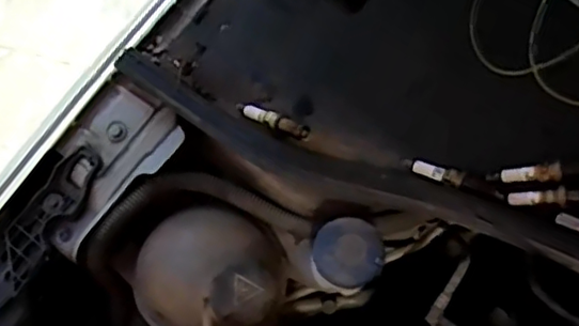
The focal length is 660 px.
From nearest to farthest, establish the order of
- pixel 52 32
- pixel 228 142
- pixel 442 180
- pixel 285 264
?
pixel 442 180
pixel 228 142
pixel 285 264
pixel 52 32

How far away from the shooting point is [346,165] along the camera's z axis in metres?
0.528

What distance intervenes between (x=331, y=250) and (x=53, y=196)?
0.906 ft

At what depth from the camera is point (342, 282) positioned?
0.521 m

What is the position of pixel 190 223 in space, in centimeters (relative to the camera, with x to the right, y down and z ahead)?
(-8.8, 5.5, 59.2)

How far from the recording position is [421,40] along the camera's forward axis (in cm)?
53.5

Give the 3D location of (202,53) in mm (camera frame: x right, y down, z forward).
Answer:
(-79, -98, 604)

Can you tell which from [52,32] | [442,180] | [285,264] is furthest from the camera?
[52,32]

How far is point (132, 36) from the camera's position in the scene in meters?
0.624

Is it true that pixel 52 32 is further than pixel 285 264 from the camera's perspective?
Yes

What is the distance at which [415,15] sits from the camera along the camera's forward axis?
0.545 m

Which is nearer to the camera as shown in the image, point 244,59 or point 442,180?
point 442,180

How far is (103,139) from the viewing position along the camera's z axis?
0.611m

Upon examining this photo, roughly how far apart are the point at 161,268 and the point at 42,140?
16.2 cm

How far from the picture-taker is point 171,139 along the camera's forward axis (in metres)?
0.600

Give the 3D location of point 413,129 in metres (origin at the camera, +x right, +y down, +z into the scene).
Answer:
(0.097, -0.026, 0.518)

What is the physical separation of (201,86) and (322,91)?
0.113m

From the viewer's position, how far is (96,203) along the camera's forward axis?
595 mm

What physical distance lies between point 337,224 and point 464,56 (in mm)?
163

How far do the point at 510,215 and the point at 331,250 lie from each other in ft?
0.453

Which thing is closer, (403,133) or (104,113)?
(403,133)

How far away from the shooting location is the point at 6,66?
1461 millimetres

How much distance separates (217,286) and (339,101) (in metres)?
0.184
